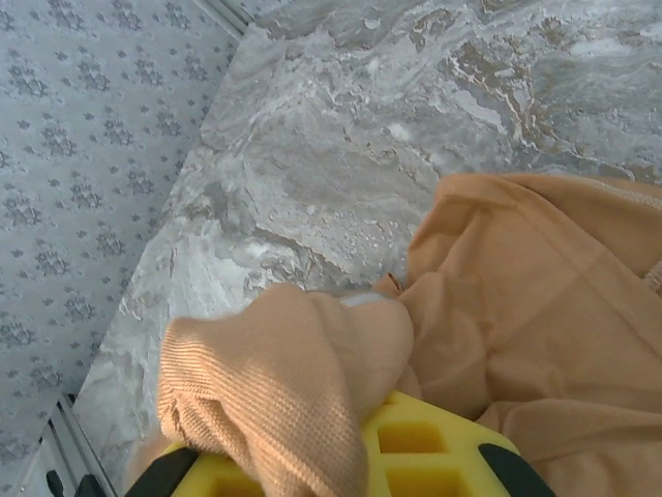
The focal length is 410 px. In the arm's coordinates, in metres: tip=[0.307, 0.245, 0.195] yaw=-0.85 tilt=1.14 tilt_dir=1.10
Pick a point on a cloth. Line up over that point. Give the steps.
Cloth: pixel (520, 325)
Spot straight below the gripper: (336, 402)
Gap right in the image ≈ 0.007 m
Gap up in the image ≈ 0.063 m
Image right, in the arm's axes = (cos(yaw), sin(yaw)) = (cos(-0.85), sin(-0.85)) = (0.660, -0.751)
Image up, in the arm's axes = (-sin(yaw), cos(yaw)) = (0.751, 0.660)
Move = gap right × image right + gap up × image up = 0.007 × (0.660, -0.751) + 0.063 × (0.751, 0.660) = (0.052, 0.036) m
Goal = tip + move = (0.307, 0.245) + (0.052, 0.036) = (0.359, 0.281) m
Length of the move = √(0.052² + 0.036²) = 0.063 m
Lined up to begin with (within 0.02 m)? 0.063 ≥ 0.02, so no
